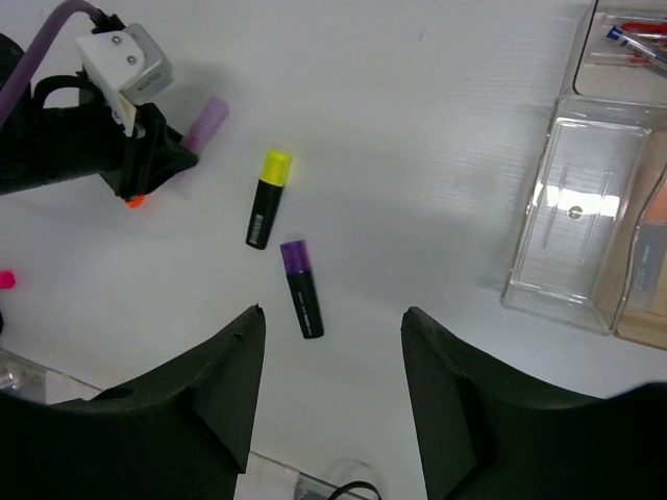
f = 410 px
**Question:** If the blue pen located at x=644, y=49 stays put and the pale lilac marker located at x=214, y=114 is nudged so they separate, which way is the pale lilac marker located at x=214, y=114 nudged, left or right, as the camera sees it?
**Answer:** left

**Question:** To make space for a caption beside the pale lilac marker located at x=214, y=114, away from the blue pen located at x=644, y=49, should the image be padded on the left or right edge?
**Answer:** left

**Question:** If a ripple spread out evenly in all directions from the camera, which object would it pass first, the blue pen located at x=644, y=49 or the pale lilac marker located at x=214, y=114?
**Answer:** the blue pen

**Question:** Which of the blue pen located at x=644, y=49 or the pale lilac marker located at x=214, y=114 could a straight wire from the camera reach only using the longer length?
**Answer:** the pale lilac marker

